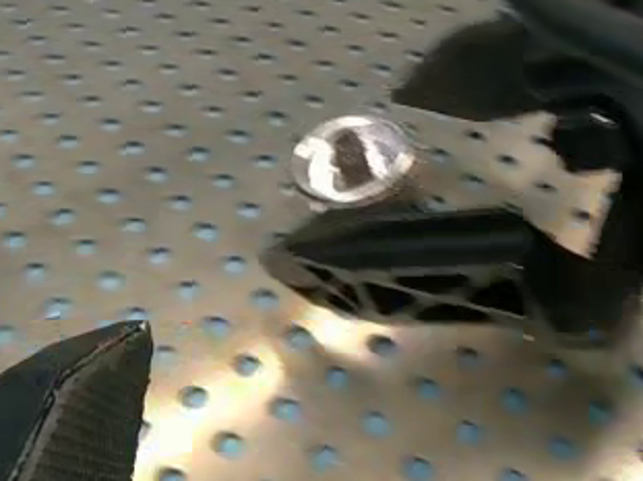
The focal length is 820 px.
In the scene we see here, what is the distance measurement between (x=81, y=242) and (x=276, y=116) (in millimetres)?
77

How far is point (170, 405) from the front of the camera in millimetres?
195

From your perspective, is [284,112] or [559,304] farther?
[284,112]

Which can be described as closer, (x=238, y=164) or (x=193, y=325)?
(x=193, y=325)

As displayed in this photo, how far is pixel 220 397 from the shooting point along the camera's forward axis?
196mm

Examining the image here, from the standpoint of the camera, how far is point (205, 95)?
0.887 feet

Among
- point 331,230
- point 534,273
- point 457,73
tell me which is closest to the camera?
point 534,273

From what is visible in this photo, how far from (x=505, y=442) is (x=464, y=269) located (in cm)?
4.9

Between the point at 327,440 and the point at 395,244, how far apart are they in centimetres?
4.9

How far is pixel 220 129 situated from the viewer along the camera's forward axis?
0.259m

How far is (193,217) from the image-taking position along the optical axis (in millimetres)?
233

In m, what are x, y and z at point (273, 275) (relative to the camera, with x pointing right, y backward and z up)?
(-0.012, -0.210, -0.009)

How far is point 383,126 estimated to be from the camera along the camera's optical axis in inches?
9.56

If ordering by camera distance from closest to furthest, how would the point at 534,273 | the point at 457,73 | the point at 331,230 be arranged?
the point at 534,273 → the point at 331,230 → the point at 457,73

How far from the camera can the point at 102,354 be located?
0.290ft

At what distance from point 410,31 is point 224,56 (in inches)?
2.78

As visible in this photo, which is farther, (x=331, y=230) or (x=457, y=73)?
(x=457, y=73)

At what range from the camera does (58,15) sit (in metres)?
0.301

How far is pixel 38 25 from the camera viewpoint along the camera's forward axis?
29.5 centimetres

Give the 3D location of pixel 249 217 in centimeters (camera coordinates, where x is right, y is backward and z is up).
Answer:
(-2.1, -23.5, 0.7)

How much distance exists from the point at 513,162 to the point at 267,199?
7.5 cm

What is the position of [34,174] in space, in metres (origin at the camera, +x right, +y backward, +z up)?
(-0.086, -0.244, 0.020)
